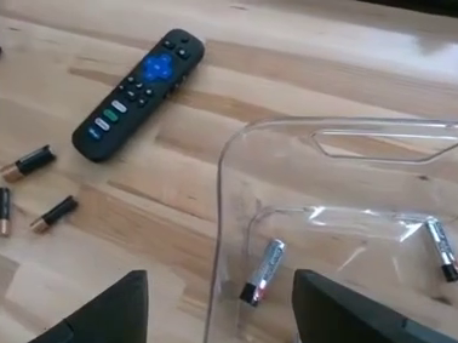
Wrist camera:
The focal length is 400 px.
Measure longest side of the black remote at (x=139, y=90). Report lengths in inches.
5.6 inches
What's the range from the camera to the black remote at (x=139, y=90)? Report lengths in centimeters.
33.3 centimeters
